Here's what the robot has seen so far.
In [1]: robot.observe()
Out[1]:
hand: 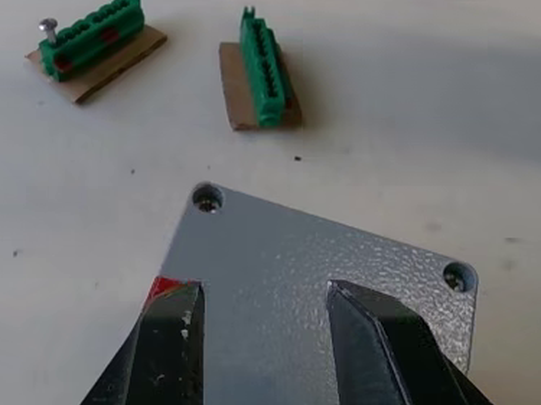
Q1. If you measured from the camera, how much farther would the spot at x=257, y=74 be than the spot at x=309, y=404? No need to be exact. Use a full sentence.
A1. The extra depth of the spot at x=257, y=74 over the spot at x=309, y=404 is 100 millimetres.

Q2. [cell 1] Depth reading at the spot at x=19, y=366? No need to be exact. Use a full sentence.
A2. The estimated depth of the spot at x=19, y=366 from the camera is 151 millimetres.

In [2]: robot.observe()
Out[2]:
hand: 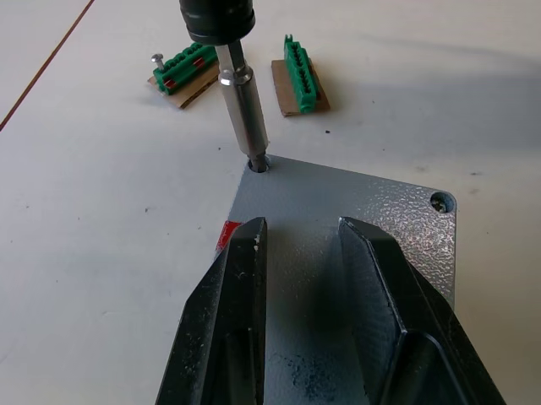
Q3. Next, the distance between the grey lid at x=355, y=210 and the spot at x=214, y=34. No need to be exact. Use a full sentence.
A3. In the real scene, the grey lid at x=355, y=210 and the spot at x=214, y=34 are separated by 66 millimetres, point to point.

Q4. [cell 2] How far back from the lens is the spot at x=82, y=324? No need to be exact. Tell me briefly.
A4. The depth at the spot at x=82, y=324 is 136 millimetres.

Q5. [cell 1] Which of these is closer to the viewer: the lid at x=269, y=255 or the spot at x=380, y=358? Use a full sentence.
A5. For the lid at x=269, y=255 versus the spot at x=380, y=358, closer to the camera is the spot at x=380, y=358.

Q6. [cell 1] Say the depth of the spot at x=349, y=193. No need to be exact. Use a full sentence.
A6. In camera coordinates, the spot at x=349, y=193 has a depth of 209 millimetres.

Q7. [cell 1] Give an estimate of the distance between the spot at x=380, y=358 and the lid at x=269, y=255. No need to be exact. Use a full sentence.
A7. The real-world distance between the spot at x=380, y=358 and the lid at x=269, y=255 is approximately 57 millimetres.

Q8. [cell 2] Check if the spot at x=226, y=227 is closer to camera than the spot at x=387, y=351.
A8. no

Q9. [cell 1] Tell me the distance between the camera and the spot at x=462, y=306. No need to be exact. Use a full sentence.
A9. The image puts the spot at x=462, y=306 at a depth of 129 millimetres.

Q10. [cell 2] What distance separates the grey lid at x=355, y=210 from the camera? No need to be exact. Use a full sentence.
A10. The grey lid at x=355, y=210 appears at a camera distance of 107 millimetres.

